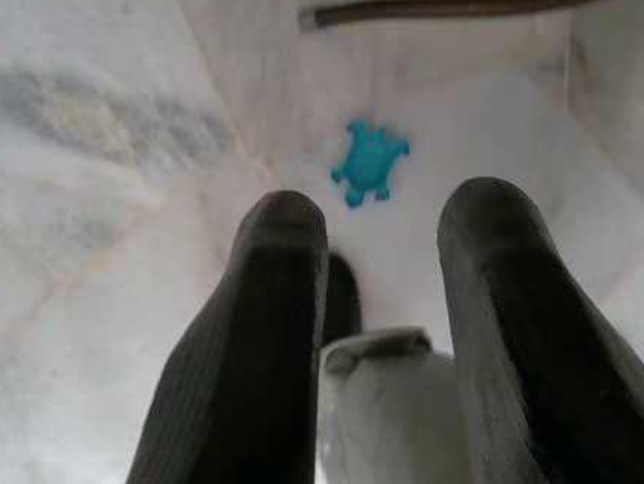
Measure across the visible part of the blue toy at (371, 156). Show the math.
Physical size ≈ 9.4 cm
Edge pixels: (352, 209), (382, 127)
Size in pixels = √((382 - 352)² + (209 - 127)²) = 87 px
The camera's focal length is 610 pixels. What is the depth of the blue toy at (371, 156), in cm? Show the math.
Distance from the camera = focal length · physical size / size in pixels = 610 · 9.4 / 87 = 65.9 cm
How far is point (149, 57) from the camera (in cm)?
65.0
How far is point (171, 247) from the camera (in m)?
0.64
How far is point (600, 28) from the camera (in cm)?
67.8
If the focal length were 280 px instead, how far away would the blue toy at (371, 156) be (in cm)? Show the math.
Distance from the camera = focal length · physical size / size in pixels = 280 · 9.4 / 87 = 30.3 cm
